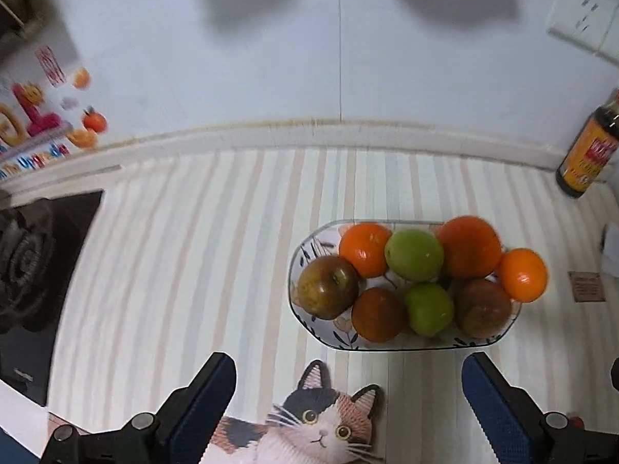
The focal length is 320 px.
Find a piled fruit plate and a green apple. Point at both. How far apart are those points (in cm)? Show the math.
Piled fruit plate: pixel (480, 281), depth ≈ 31.3 cm
Green apple: pixel (415, 255), depth ≈ 30.0 cm
Gap across the image ≈ 8.0 cm
Depth gap = 31.3 − 30.0 = 1.3 cm
Straight-line distance = √(gap across the image² + depth gap²) = √(8.0² + 1.3²) = 8.1 cm
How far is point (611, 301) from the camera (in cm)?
36.2
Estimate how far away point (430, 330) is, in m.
0.305
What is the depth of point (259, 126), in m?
0.441
